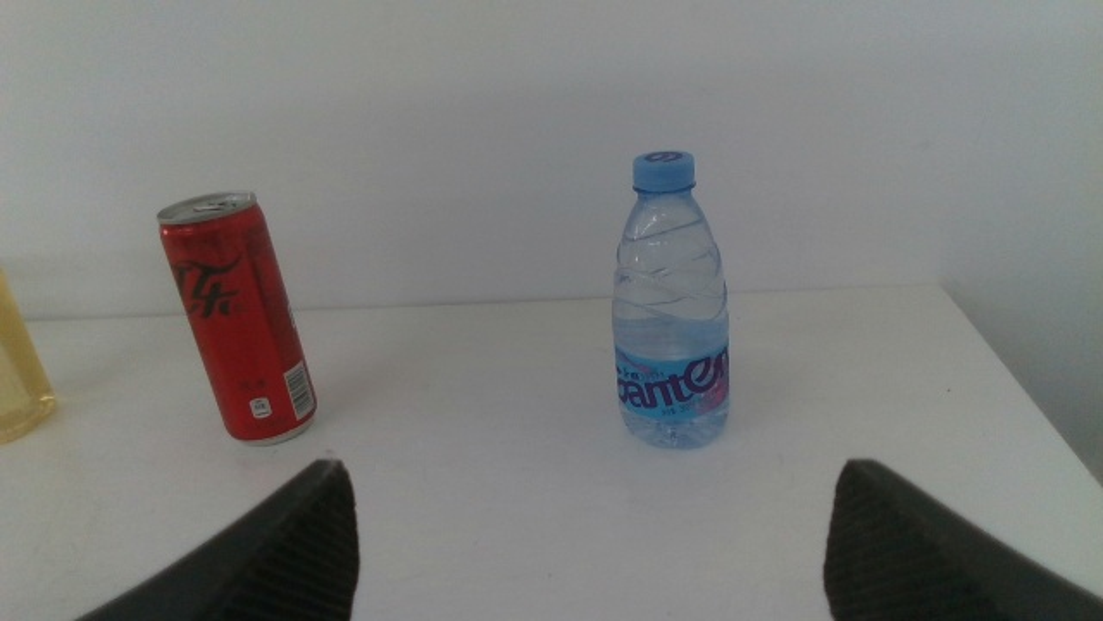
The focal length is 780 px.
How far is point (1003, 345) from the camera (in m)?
0.622
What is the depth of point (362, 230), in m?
0.660
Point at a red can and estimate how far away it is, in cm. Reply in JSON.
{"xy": [216, 240], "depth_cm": 42.3}
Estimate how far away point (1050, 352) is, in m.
0.619
